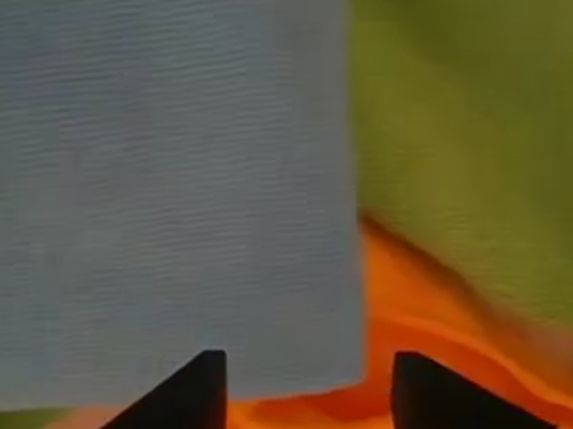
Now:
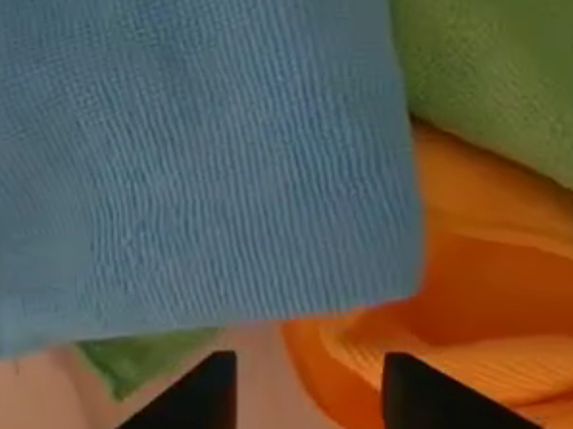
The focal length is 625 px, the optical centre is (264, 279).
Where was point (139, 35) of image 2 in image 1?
[96, 80]
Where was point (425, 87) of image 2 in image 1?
[361, 177]
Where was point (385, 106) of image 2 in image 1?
[344, 196]
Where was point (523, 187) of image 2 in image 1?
[428, 278]
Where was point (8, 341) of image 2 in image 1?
out of view
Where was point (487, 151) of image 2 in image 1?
[401, 241]
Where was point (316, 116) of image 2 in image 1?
[279, 196]
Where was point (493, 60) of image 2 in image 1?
[425, 163]
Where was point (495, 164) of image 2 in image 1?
[406, 254]
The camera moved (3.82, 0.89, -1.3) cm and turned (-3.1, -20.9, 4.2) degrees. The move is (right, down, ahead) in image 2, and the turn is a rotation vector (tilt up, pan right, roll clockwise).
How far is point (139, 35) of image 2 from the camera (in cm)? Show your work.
Same point in image 1: (96, 80)
Lens distortion: small
Without the rotation = (96, 80) rotated by (3.1, 20.9, -4.2) degrees = (312, 54)
Shift in x = 312 - 139 = 173 px
Pixels from centre = 312 - 264 = 48 px
Depth = (focal length × move right - pixels from centre × move ahead) / shift = (625 × 3.82 - 48 × (-1.3)) / 173 = (2387.5 - (-62.4)) / 173 = 2449.9 / 173 = 14.2 cm
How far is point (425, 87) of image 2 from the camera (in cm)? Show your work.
Same point in image 1: (361, 177)
Lens distortion: small
Without the rotation = (361, 177) rotated by (3.1, 20.9, -4.2) degrees = (613, 108)
Shift in x = 613 - 425 = 188 px
Pixels from centre = 613 - 264 = 349 px
Depth = (focal length × move right - pixels from centre × move ahead) / shift = (625 × 3.82 - 349 × (-1.3)) / 188 = (2387.5 - (-453.7)) / 188 = 2841.2 / 188 = 15.1 cm
